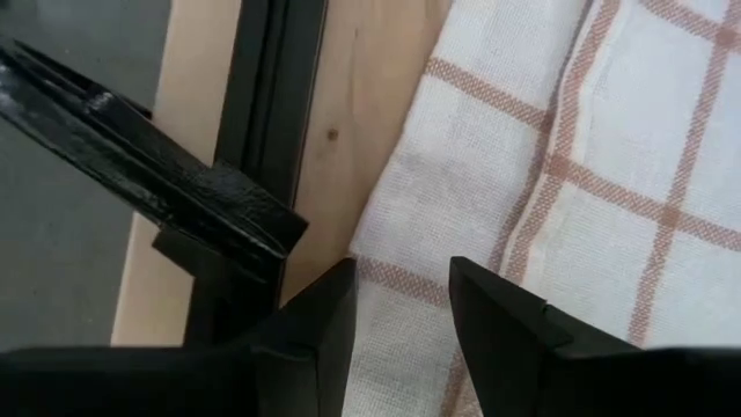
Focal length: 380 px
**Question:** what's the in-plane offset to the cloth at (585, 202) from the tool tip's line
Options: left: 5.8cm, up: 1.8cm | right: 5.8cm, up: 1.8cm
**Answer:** right: 5.8cm, up: 1.8cm

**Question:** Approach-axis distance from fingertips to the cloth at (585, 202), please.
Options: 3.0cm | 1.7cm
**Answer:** 1.7cm

